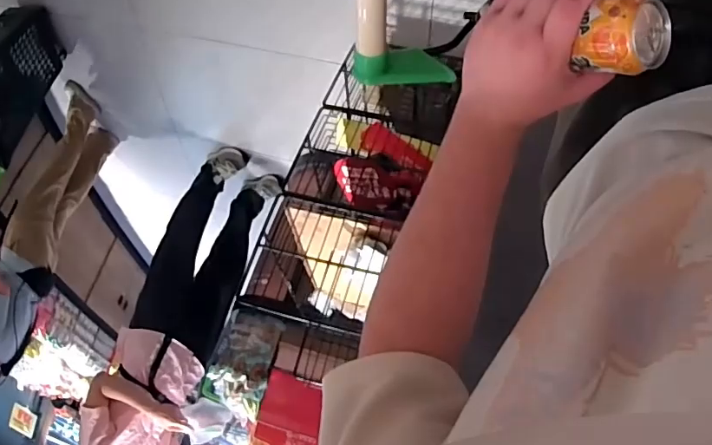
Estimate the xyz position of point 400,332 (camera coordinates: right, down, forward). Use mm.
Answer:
(34, 89, 431)

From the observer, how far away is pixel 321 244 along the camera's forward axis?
50.30 inches

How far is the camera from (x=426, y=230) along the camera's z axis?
1.389ft

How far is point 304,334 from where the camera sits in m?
1.791

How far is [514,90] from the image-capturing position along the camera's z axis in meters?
0.382

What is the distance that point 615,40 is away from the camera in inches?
12.81

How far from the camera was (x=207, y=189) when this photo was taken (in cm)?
239.9

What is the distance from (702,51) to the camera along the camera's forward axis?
0.466m

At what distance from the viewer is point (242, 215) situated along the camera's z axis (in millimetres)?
2445

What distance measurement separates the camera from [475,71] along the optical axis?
41.4cm
